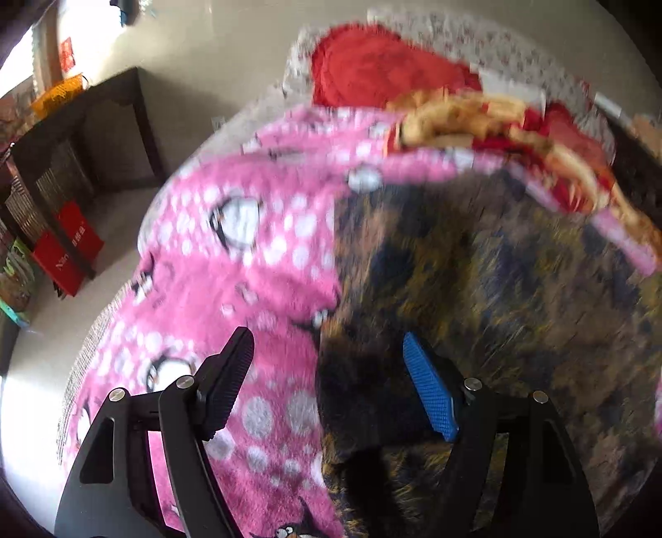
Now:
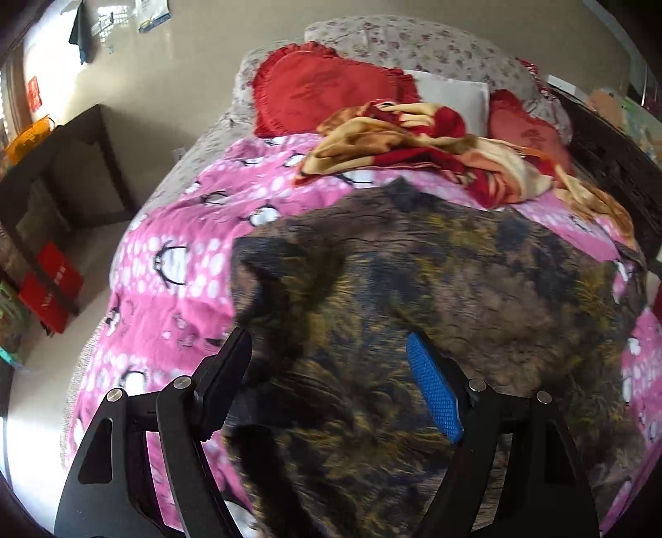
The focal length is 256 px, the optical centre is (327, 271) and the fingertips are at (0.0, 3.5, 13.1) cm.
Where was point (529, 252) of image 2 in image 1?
[607, 262]
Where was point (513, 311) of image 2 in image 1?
[599, 316]
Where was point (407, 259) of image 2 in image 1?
[529, 248]
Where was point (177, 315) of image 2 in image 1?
[242, 285]
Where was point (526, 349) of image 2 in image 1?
[606, 355]
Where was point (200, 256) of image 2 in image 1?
[280, 214]
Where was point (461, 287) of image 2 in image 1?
[565, 286]
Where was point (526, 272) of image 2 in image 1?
[606, 281]
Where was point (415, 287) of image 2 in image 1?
[533, 280]
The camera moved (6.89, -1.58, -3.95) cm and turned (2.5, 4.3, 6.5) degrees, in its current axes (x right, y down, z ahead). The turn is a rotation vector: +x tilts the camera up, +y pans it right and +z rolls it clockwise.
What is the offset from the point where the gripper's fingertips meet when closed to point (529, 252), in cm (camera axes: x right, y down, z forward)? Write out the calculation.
Match in image 1: (607, 262)
Lens distortion: too large to triangulate
Depth ≈ 20.3 cm
Right of the camera ≈ 20.8 cm
Down from the camera ≈ -1.9 cm
From the fingertips = (right, down, depth) - fingertips = (20.8, -1.9, 20.3) - (0.0, 3.5, 13.1) = (20.8, -5.4, 7.2) cm
Between the fingers? no
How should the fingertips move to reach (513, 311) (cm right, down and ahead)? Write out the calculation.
Match in image 1: (599, 316)
Lens distortion: too large to triangulate
Depth ≈ 17.3 cm
Right of the camera ≈ 15.7 cm
Down from the camera ≈ 3.4 cm
From the fingertips = (right, down, depth) - fingertips = (15.7, 3.4, 17.3) - (0.0, 3.5, 13.1) = (15.7, -0.1, 4.2) cm
Between the fingers? no
